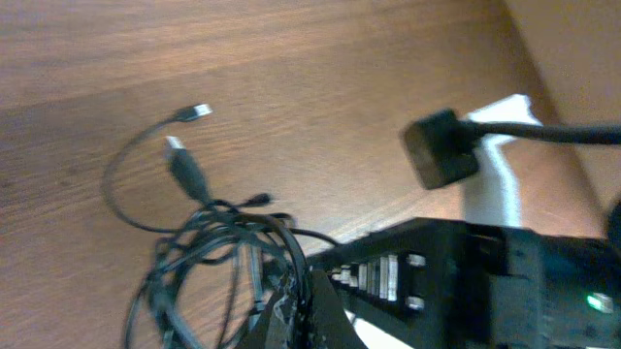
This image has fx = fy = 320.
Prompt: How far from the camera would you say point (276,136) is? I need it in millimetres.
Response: 389 mm.

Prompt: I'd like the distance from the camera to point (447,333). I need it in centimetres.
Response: 13.8 cm.

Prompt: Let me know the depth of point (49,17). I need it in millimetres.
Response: 307 mm.

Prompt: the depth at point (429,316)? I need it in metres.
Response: 0.144 m.

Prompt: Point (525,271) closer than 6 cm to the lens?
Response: No.

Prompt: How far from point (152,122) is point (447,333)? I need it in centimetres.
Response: 32.0 cm.

